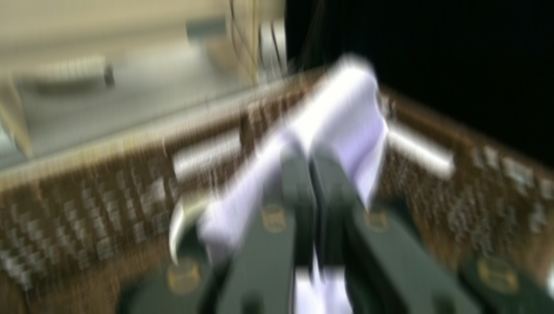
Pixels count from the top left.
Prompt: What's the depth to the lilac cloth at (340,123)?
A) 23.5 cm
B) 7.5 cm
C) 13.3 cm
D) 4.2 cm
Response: C)

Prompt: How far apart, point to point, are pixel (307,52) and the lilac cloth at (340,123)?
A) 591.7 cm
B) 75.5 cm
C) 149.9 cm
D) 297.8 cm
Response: C)

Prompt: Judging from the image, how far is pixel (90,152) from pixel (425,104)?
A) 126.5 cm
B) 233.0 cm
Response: A)

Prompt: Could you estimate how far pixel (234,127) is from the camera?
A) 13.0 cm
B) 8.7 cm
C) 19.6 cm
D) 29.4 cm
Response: D)

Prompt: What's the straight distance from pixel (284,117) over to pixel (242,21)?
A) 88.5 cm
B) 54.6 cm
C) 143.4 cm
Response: C)

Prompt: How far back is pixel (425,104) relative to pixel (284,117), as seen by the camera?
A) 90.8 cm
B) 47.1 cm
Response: A)

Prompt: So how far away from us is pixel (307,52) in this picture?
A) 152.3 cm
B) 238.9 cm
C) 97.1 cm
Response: A)

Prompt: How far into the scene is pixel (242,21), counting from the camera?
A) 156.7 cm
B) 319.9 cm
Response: A)

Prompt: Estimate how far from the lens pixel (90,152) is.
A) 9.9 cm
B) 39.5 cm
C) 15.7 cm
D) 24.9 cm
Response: B)

